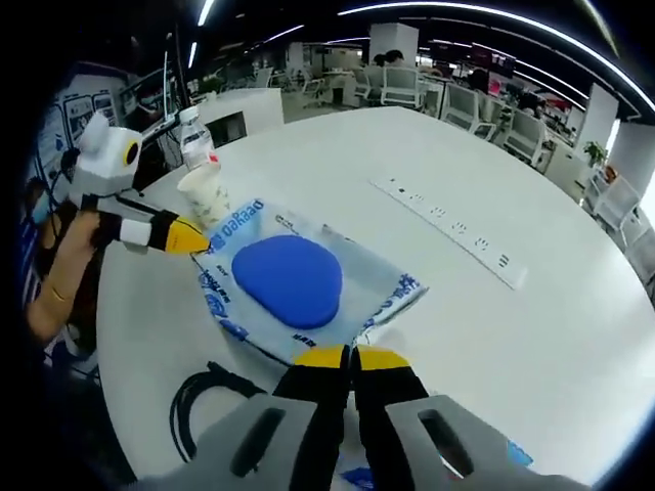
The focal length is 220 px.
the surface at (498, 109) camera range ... 1.531 m
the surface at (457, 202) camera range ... 0.328 m
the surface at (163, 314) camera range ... 0.193 m
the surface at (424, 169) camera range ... 0.399 m
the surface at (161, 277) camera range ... 0.228 m
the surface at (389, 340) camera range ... 0.187 m
